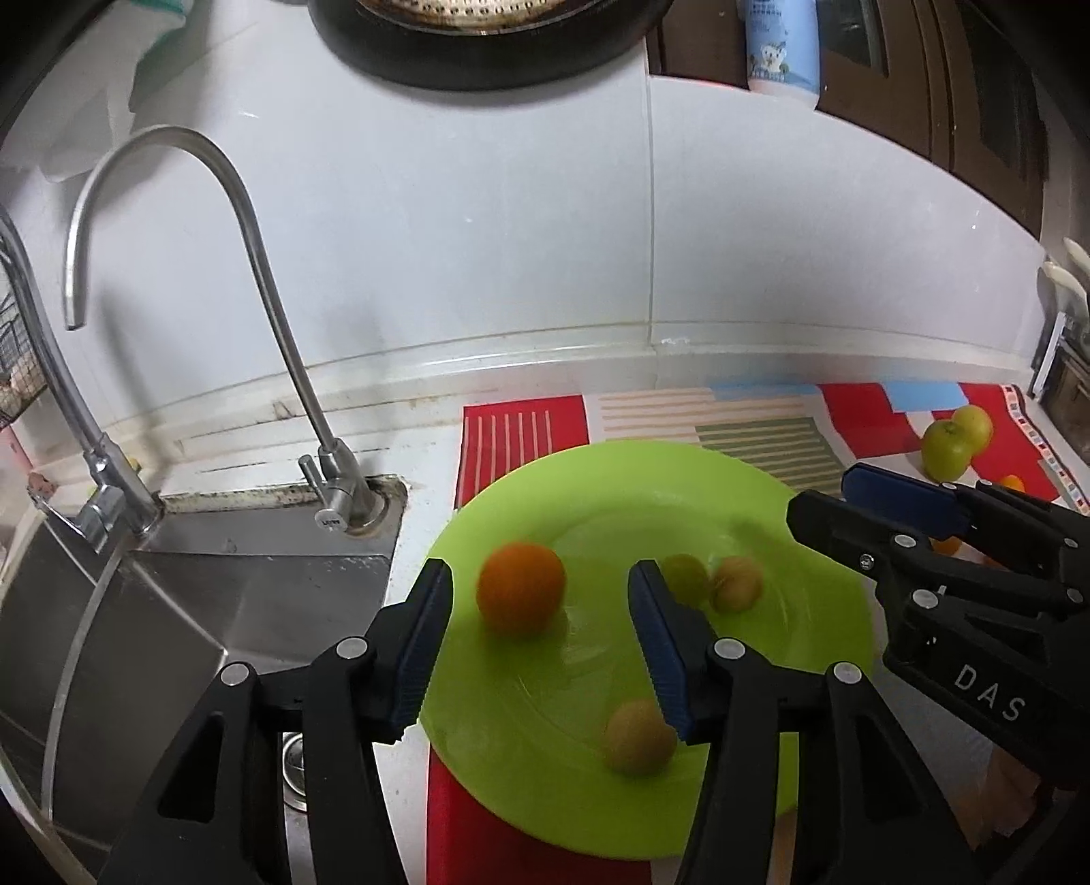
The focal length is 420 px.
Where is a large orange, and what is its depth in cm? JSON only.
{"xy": [520, 585], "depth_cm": 16.2}
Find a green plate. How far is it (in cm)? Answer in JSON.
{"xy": [512, 714], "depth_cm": 14.7}
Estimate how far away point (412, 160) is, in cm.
20.5
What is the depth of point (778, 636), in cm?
16.2
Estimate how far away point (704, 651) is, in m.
0.078
